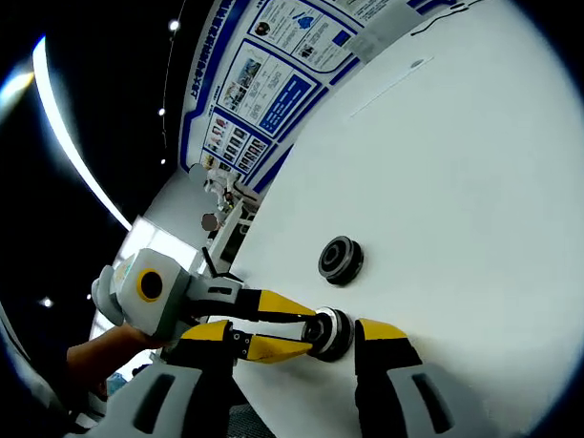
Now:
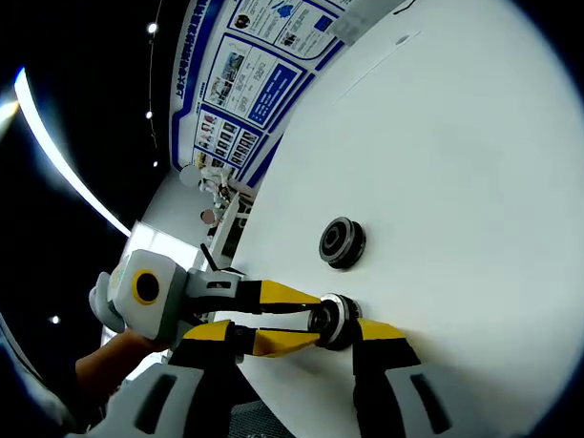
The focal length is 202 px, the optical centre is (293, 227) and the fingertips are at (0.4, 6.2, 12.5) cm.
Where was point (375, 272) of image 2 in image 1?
[371, 289]
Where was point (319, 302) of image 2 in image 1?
[314, 314]
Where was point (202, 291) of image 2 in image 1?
[203, 295]
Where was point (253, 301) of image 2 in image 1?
[251, 308]
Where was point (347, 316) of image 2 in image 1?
[339, 329]
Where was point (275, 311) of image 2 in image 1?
[271, 320]
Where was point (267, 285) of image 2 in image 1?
[266, 295]
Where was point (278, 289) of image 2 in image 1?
[276, 299]
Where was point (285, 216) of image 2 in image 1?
[288, 229]
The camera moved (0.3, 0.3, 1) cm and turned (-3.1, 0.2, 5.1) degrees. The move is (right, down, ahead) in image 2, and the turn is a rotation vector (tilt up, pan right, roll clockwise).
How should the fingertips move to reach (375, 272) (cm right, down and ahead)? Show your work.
Match in image 1: (371, 289)
Lens distortion: small
Corrected for the turn = (371, 289) rotated by (3.1, -0.2, -5.1) degrees = (374, 270)
Parallax in y = 270 - 272 = -2 px, too small to triangulate
Estimated depth ≈ 13.8 cm
Right of the camera ≈ 6.0 cm
Down from the camera ≈ 3.3 cm
Offset = (right, down, depth) - fingertips = (6.0, 3.3, 13.8) - (0.4, 6.2, 12.5) = (5.6, -2.9, 1.3) cm
Between the fingers? no
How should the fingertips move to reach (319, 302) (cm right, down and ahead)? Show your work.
Match in image 1: (314, 314)
Lens distortion: small
Corrected for the turn = (314, 314) rotated by (3.1, -0.2, -5.1) degrees = (320, 299)
Parallax in y = 299 - 302 = -3 px, too small to triangulate
Estimated depth ≈ 14.2 cm
Right of the camera ≈ 1.9 cm
Down from the camera ≈ 5.5 cm
Offset = (right, down, depth) - fingertips = (1.9, 5.5, 14.2) - (0.4, 6.2, 12.5) = (1.5, -0.7, 1.7) cm
Between the fingers? no
